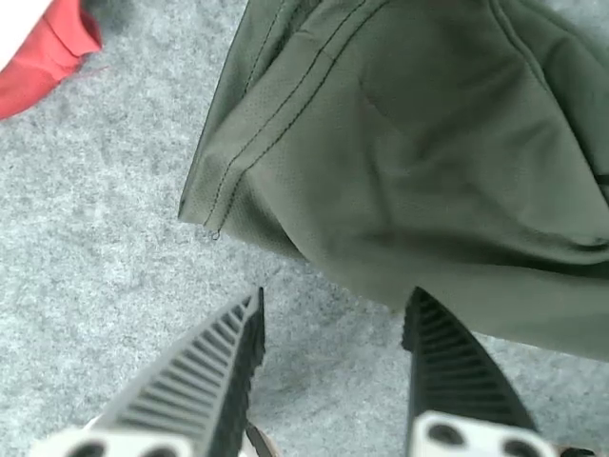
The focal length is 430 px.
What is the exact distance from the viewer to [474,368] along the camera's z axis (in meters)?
0.092

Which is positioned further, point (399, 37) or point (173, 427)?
point (399, 37)

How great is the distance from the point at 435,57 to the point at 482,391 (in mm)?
130

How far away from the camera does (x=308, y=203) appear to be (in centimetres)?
18.2

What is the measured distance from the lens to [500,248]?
0.642 feet

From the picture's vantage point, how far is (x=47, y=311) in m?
0.234

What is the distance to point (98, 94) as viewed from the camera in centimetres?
17.6

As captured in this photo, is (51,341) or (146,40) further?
(51,341)

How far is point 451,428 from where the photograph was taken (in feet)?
0.245

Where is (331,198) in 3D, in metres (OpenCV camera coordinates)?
(0.015, -0.011, 0.183)

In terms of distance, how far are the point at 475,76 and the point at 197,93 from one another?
0.365ft

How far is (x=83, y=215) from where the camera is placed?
20.5 cm

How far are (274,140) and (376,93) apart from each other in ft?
0.148

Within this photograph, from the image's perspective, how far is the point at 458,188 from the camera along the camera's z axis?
0.619 feet

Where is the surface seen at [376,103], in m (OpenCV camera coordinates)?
(0.033, -0.049, 0.175)

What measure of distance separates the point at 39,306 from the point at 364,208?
18.0 centimetres

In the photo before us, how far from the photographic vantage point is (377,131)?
17.9cm

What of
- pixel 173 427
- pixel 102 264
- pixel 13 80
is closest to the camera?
pixel 173 427

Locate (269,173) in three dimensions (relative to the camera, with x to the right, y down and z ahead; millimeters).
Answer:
(-10, -21, 175)

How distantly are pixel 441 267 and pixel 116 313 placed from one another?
16.9 cm

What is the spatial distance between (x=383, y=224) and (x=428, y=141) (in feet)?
0.131

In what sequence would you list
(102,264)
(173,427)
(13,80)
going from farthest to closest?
(102,264), (13,80), (173,427)

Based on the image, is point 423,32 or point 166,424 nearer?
point 166,424
